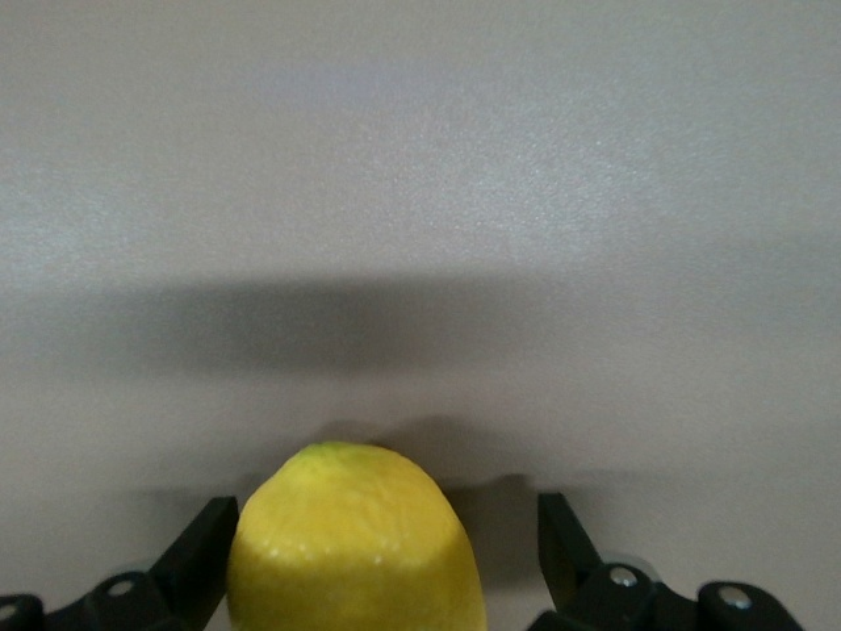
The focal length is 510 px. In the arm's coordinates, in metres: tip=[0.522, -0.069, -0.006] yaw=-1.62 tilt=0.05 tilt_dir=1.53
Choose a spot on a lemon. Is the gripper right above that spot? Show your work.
Lemon: pixel (348, 544)
Where the gripper would land: (390, 502)
Gap right in the image ≈ -0.004 m
Gap up in the image ≈ 0.014 m, ignoring height (the point only appears below the landing spot because of the viewpoint)
Image right, in the arm's axes = (cos(yaw), sin(yaw)) = (cos(-1.62), sin(-1.62)) = (-0.049, -0.999)
Image up, in the arm's axes = (-sin(yaw), cos(yaw)) = (0.999, -0.049)
Move = gap right * image right + gap up * image up = -0.004 * (-0.049, -0.999) + 0.014 * (0.999, -0.049) = (0.014, 0.003) m
Target = tip + move = (0.522, -0.069) + (0.014, 0.003) = (0.536, -0.066) m
Distance to move = sqrt(0.014^2 + 0.003^2) = 0.014 m
Lined up (within 0.02 m)? 0.014 < 0.02, so yes
